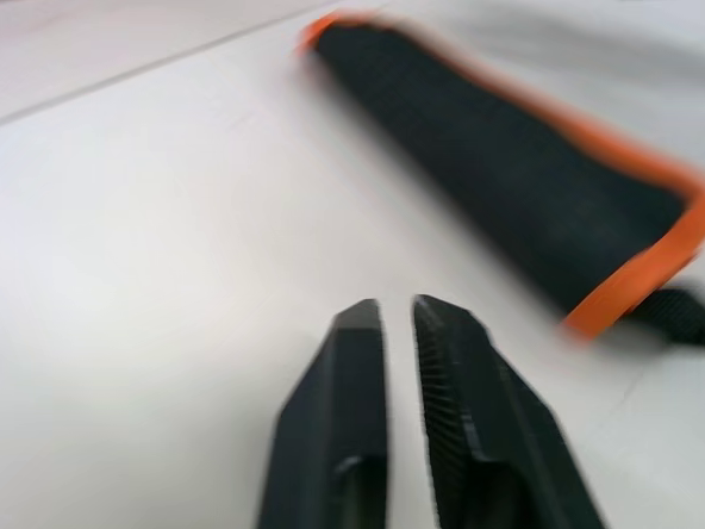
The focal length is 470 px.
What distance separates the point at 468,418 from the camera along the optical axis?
0.200ft

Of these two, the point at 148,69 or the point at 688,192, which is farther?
the point at 148,69

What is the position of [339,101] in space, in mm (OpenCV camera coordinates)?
(-5, -72, 207)

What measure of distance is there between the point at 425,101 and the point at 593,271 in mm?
90

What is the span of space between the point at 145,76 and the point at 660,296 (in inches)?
8.50

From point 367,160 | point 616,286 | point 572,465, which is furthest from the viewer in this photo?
point 367,160

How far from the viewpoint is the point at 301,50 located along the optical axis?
0.777ft

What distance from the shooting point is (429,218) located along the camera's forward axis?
0.166m

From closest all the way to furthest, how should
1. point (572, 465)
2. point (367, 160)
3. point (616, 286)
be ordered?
point (572, 465), point (616, 286), point (367, 160)

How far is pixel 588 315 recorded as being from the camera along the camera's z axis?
130mm

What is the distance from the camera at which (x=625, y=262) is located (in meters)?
0.131

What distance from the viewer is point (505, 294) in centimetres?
14.7

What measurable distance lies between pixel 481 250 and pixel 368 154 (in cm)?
6.0

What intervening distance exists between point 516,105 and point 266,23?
147 millimetres

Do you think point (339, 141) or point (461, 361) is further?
point (339, 141)

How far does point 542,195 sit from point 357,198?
6.2 cm

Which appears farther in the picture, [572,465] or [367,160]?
[367,160]

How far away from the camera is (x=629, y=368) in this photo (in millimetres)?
134

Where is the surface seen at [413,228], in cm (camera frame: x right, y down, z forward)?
(2.1, -1.3, 16.3)

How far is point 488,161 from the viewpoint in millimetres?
160

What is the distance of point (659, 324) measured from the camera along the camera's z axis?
13.7 centimetres

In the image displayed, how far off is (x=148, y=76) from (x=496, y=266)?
169mm

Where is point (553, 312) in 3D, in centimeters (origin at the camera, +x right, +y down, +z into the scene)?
(6.2, 1.5, 14.3)
